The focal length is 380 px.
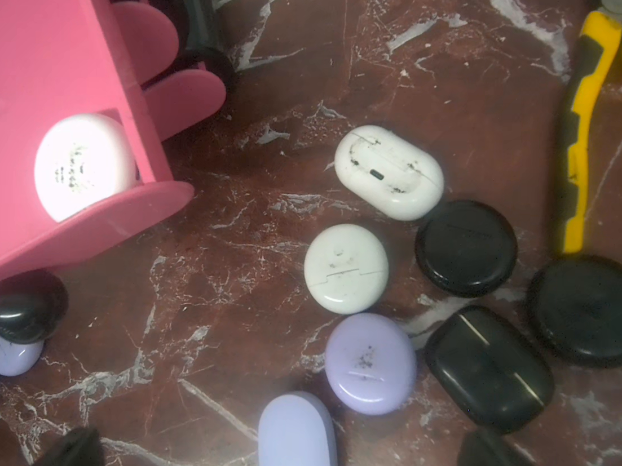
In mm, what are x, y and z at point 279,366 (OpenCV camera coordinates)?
(-21, 79, 242)

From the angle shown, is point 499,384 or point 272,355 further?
point 272,355

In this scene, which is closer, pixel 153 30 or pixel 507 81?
pixel 153 30

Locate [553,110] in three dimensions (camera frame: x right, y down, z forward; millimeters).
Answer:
(136, -65, 229)

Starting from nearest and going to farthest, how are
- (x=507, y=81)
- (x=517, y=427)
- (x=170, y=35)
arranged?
1. (x=517, y=427)
2. (x=170, y=35)
3. (x=507, y=81)

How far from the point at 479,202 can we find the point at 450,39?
0.10m

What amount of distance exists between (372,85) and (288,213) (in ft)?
0.33

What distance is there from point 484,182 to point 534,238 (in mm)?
39

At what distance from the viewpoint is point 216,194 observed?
281mm

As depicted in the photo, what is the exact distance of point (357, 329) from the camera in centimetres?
21.6

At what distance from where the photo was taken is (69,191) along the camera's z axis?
0.15 meters

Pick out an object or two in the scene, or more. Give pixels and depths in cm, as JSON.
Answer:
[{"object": "white drawer case", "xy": [84, 165], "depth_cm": 15.0}, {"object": "black knob", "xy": [25, 306], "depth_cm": 14.9}]

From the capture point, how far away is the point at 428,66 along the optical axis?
25.5 centimetres

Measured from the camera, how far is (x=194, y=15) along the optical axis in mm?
245

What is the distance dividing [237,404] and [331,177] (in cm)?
15.2

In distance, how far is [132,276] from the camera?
0.29m

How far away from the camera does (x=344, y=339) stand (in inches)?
8.51

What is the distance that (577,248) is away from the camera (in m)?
0.20
